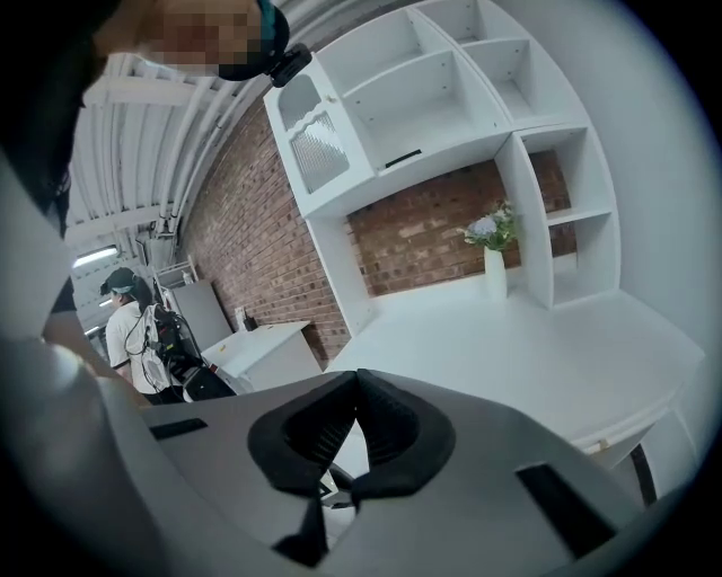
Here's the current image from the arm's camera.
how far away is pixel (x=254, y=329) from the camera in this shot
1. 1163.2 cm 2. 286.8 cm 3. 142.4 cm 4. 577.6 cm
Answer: 3
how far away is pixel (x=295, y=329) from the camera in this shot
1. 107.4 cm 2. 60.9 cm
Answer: 1
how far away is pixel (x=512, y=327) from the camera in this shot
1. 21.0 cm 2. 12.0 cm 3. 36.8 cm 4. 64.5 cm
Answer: 3
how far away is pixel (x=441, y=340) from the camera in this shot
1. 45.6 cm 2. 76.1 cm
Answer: 1
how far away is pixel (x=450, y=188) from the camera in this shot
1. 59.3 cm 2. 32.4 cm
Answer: 1
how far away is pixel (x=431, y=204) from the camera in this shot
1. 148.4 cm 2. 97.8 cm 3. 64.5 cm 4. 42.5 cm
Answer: 3
